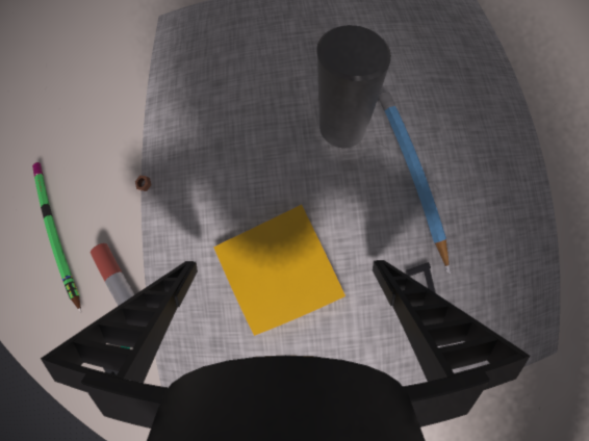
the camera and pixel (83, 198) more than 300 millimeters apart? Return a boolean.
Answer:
false
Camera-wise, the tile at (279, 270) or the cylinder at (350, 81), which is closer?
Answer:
cylinder
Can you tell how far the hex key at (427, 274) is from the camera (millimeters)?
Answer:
152
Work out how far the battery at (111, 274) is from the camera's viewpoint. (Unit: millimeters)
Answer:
159
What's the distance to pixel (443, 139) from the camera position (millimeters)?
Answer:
162
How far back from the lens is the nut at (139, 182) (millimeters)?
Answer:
174
